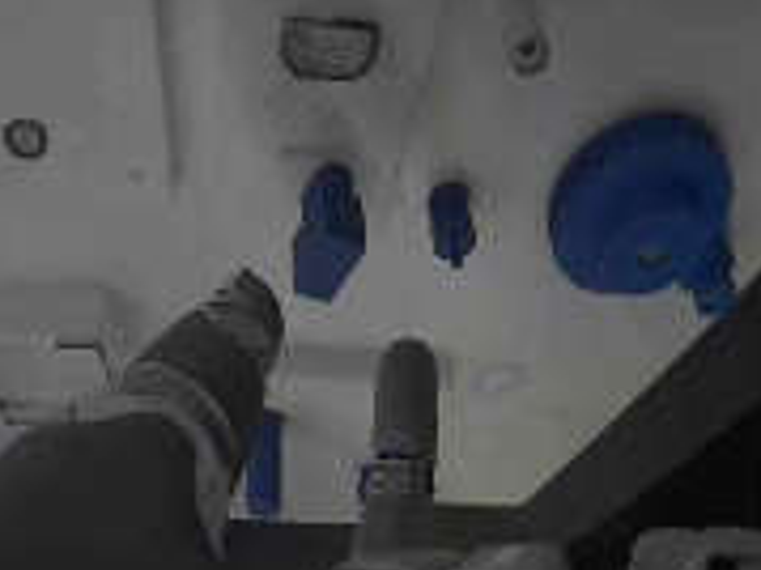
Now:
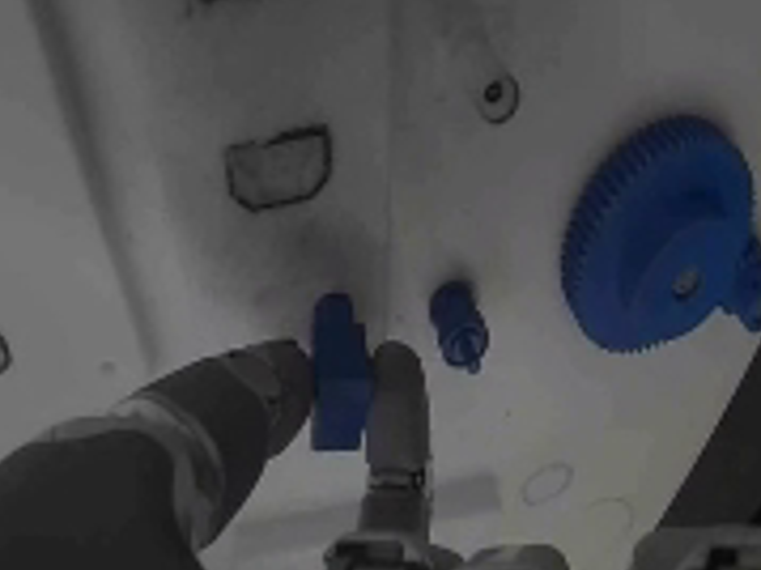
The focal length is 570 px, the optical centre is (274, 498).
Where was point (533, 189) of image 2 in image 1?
[541, 130]
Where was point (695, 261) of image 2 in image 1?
[664, 239]
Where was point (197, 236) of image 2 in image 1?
[243, 83]
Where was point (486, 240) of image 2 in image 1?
[491, 159]
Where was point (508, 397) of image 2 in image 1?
[479, 295]
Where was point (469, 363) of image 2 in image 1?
[454, 258]
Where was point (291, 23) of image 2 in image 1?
out of view
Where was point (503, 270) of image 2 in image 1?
[500, 188]
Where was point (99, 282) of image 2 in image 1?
[145, 100]
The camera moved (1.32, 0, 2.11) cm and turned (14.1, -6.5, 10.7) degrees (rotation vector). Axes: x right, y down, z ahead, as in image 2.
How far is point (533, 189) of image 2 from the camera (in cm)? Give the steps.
Match in image 1: (541, 130)
Lens distortion: too large to triangulate
Estimated depth ~ 13.1 cm
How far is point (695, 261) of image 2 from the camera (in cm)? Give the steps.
Match in image 1: (664, 239)
Lens distortion: too large to triangulate
Estimated depth ~ 12.3 cm
